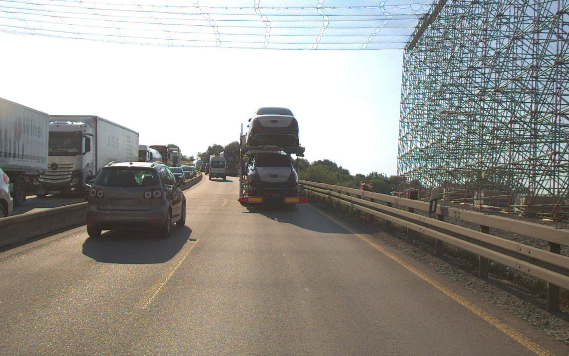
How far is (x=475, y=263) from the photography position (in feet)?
30.7

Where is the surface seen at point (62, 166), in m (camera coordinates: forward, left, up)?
(26.69, 10.60, 0.53)

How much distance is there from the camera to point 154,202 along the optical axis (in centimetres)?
1116

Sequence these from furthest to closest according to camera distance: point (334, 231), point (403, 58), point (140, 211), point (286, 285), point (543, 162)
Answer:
1. point (403, 58)
2. point (543, 162)
3. point (334, 231)
4. point (140, 211)
5. point (286, 285)

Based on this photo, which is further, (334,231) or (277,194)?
(277,194)

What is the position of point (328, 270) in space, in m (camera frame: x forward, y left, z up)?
(8.60, -0.68, -1.34)

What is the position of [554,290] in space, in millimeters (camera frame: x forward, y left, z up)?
(6451, -3072, -1222)

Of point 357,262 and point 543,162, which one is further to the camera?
point 543,162

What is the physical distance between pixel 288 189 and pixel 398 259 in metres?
10.7

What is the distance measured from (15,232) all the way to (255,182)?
10.1 metres

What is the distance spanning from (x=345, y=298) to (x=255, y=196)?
14.3 meters

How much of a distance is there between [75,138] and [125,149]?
348 inches

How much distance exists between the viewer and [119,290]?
688cm

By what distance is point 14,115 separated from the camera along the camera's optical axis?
783 inches

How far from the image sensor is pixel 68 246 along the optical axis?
421 inches

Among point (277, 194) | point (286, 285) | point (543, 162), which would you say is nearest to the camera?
point (286, 285)

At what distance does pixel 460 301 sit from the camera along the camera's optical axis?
665cm

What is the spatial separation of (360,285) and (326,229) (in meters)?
6.96

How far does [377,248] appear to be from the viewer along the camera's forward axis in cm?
1105

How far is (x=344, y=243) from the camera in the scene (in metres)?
11.6

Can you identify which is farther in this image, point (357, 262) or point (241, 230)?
point (241, 230)

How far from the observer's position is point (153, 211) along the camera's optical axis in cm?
1113

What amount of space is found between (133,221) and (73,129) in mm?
18055
